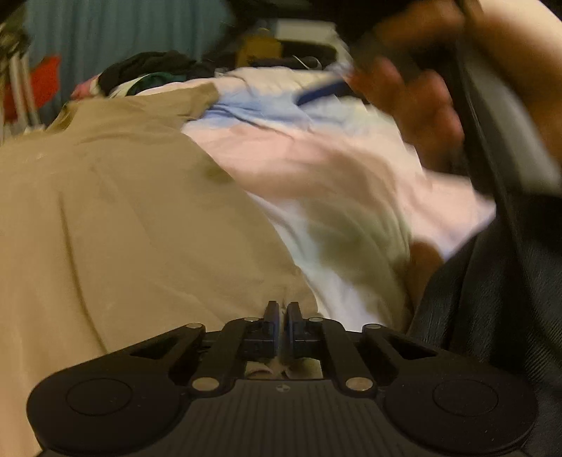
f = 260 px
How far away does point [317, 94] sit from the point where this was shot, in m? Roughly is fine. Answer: 0.22 metres
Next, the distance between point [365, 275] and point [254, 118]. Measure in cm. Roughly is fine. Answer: 38 centimetres
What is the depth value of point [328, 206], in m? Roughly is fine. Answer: 0.24 metres
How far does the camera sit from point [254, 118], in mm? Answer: 450 millimetres
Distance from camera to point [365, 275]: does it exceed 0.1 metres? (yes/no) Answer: Yes
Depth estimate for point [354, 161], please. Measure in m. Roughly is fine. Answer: 0.34 metres
